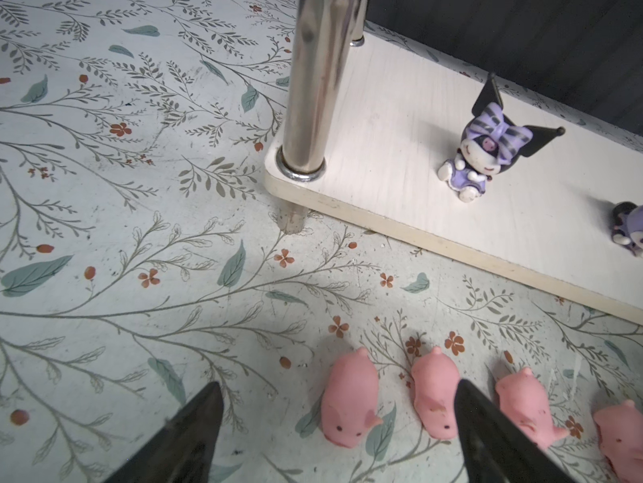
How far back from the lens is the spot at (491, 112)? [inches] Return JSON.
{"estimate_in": 6}
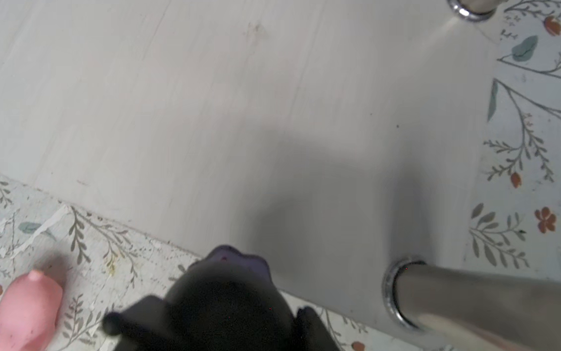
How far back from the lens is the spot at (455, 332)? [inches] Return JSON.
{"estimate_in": 5}
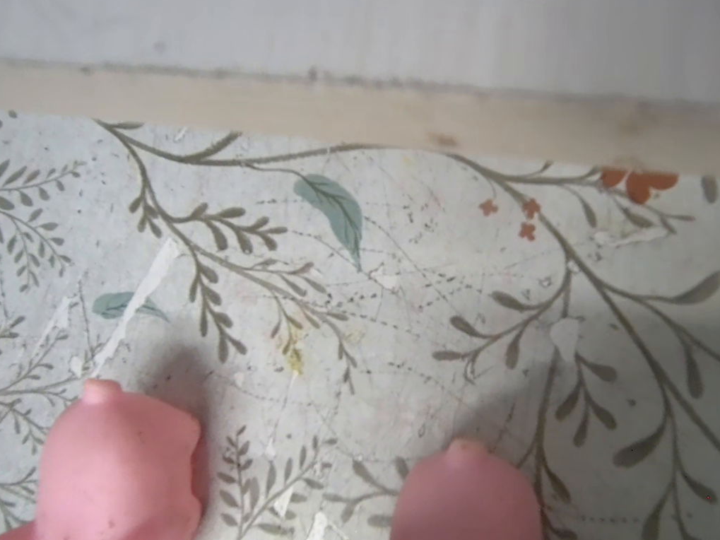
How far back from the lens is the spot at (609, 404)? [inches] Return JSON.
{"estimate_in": 4}
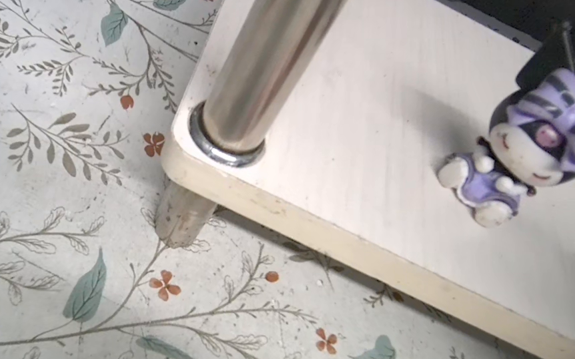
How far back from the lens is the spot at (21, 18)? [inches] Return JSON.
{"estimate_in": 10}
